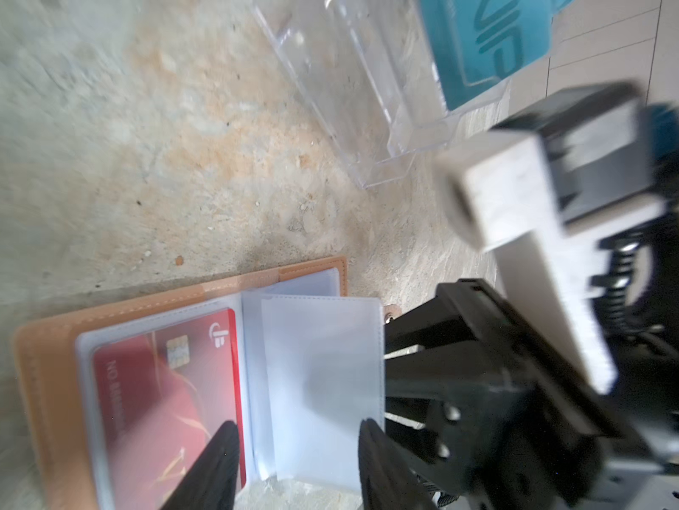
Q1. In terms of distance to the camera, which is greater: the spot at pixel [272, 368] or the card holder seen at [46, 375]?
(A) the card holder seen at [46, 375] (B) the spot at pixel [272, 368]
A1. (B) the spot at pixel [272, 368]

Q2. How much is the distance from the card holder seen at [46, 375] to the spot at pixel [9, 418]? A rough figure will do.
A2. 13mm.

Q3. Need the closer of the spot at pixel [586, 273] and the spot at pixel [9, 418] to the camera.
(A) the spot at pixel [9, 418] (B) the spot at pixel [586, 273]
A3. (A) the spot at pixel [9, 418]

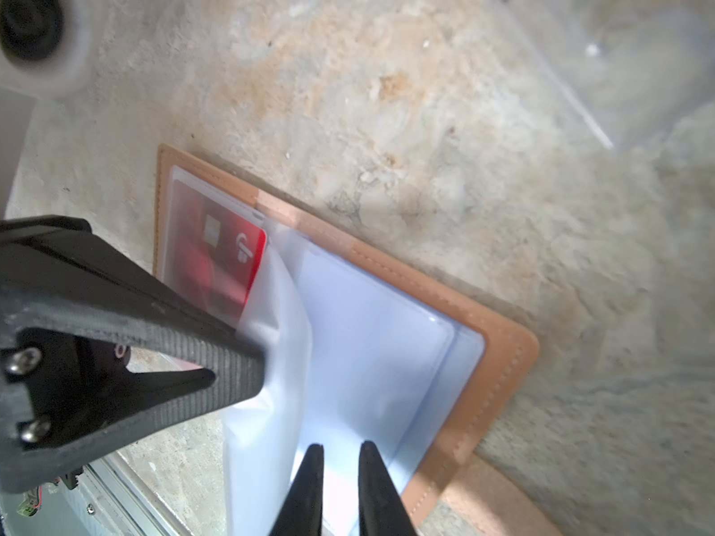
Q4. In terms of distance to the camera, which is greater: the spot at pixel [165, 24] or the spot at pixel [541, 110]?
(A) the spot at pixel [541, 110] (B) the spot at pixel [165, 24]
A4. (B) the spot at pixel [165, 24]

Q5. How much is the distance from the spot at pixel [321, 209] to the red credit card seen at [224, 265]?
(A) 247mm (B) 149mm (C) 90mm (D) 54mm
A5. (D) 54mm

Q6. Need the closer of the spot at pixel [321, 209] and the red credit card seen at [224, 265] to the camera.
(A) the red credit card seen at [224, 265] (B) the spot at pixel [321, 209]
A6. (B) the spot at pixel [321, 209]

